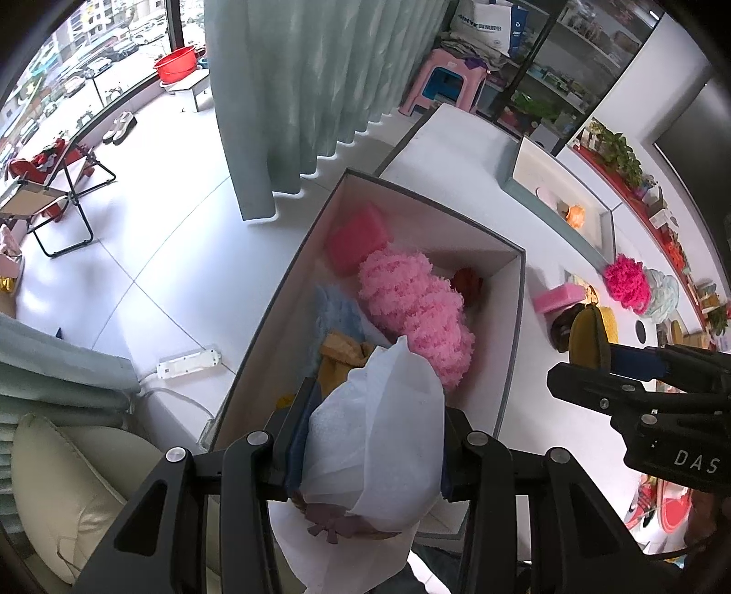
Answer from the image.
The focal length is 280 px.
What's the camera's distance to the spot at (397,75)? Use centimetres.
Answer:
95.4 cm
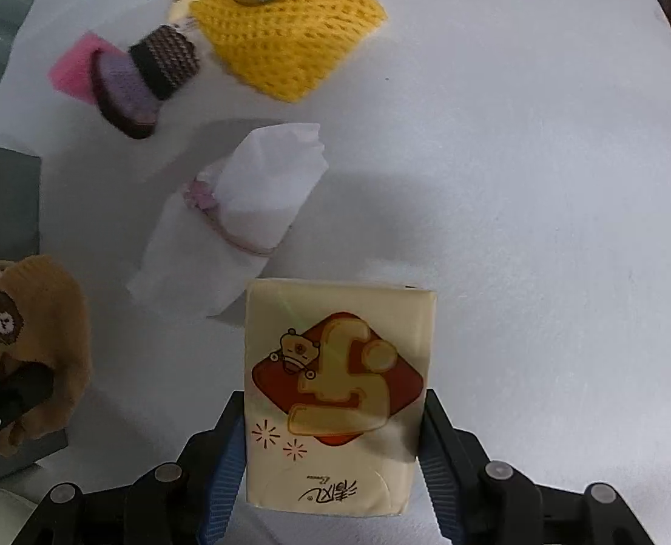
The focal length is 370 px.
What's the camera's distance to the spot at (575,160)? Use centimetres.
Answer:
17.2 cm
